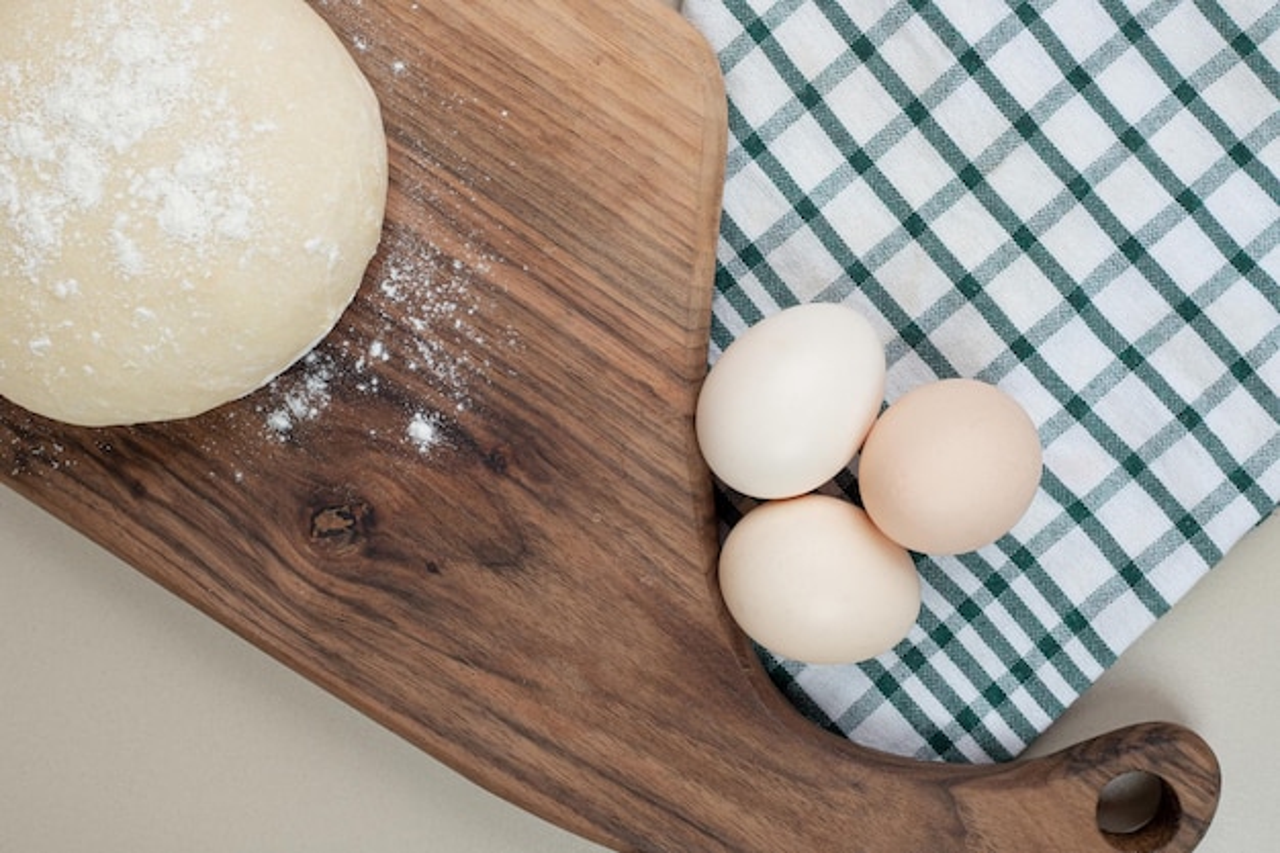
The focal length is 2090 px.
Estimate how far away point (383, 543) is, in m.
0.60
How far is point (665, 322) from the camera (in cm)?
58.6
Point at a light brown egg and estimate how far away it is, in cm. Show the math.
Location: (949, 467)
Opposite edges: (872, 516), (1029, 418)
Apparent size = √((1029 - 872)² + (516 - 418)²) = 185 px
Physical size ≈ 4.9 cm
Depth = focal length × physical size / apparent size = 2090 × 4.9 / 185 = 55.4 cm
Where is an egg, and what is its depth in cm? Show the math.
Location: (792, 399)
Opposite edges: (720, 479), (863, 318)
Apparent size = √((863 - 720)² + (479 - 318)²) = 215 px
Physical size ≈ 5.7 cm
Depth = focal length × physical size / apparent size = 2090 × 5.7 / 215 = 55.4 cm
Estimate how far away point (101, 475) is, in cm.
60.0
